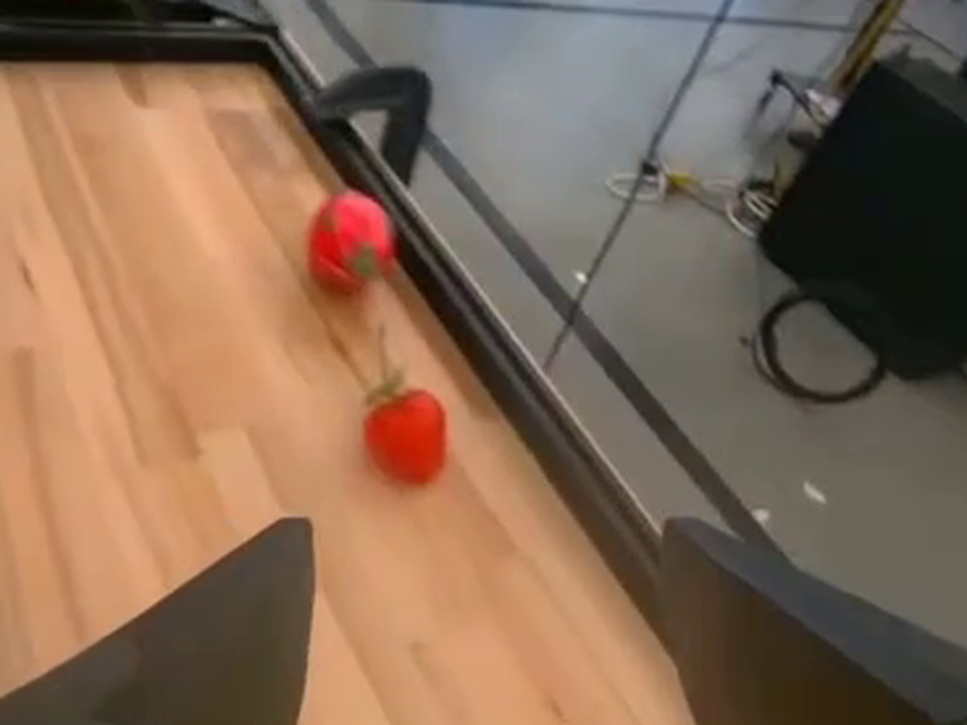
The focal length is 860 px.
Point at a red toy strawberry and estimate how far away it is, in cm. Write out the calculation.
Location: (353, 245)
Edges: (352, 193), (352, 292)
Size in pixels = 292 − 193 = 99 px
Actual size ≈ 5.3 cm
Distance from the camera = focal length × actual size / size in pixels = 860 × 5.3 / 99 = 46.0 cm
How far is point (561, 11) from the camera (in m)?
3.31
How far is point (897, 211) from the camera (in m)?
2.07
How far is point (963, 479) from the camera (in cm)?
194.1
